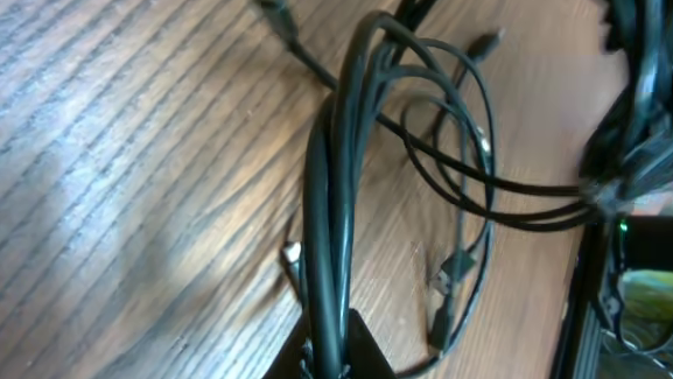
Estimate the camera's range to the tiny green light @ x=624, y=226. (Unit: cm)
approx. 41.8 cm
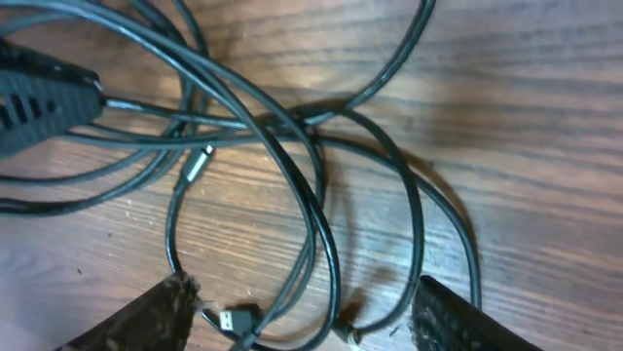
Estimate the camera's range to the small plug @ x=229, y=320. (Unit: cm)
approx. 20.7 cm
